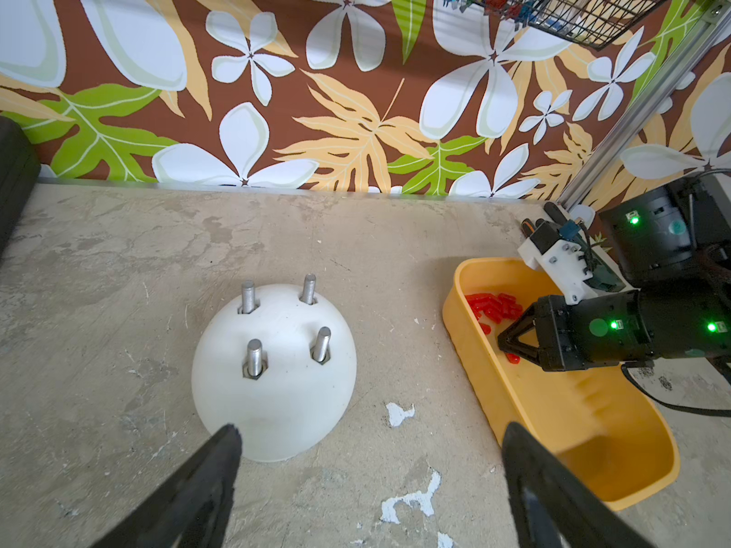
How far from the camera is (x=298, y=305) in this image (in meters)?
0.212

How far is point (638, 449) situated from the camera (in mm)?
300

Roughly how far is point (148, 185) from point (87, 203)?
7.6 centimetres

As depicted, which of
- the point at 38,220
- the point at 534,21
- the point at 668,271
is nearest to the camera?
the point at 668,271

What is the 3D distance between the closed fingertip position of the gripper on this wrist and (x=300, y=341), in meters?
0.111

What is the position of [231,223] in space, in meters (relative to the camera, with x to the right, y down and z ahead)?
(-0.173, -0.062, 0.404)

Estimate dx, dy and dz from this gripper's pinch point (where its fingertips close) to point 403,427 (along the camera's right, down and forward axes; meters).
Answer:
(0.034, 0.089, 0.200)

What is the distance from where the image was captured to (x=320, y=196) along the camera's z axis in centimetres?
49.1

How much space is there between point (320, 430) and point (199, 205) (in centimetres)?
33.1

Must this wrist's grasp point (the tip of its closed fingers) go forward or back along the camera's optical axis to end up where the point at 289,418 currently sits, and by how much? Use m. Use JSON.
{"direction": "forward", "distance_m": 0.093}

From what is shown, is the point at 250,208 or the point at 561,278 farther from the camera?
the point at 250,208

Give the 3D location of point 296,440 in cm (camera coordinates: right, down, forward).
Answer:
(-4.4, 10.0, 19.9)

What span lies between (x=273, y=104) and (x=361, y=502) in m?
0.438

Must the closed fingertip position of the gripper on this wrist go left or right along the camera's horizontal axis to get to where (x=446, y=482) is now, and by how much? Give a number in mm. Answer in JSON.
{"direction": "right", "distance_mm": 70}

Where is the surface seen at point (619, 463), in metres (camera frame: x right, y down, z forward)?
(0.257, 0.179, 0.305)

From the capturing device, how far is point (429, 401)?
0.319 metres

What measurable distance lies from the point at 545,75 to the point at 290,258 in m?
0.498

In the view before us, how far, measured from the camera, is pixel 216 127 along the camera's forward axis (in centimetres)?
41.8

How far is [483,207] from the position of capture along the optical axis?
595 millimetres

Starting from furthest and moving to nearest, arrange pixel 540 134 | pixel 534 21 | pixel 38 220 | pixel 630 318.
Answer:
pixel 540 134 > pixel 38 220 > pixel 534 21 > pixel 630 318

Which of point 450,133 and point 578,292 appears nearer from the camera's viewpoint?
point 578,292

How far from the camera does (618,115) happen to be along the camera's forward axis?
23.69 inches

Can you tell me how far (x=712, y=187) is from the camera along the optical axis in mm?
210

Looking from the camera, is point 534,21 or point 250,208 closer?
point 534,21

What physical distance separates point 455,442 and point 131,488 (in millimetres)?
264

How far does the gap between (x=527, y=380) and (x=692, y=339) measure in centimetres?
16.9

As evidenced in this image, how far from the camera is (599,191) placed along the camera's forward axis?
683 mm
